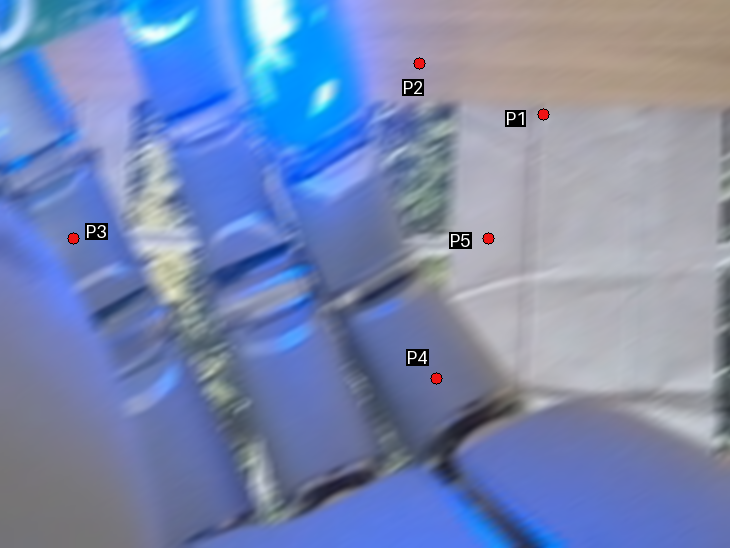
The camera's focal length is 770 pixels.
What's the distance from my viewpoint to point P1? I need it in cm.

52.1

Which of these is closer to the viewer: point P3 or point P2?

point P3

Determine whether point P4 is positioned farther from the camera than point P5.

no

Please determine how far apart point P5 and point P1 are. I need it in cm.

7.7

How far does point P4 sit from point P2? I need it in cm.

35.3

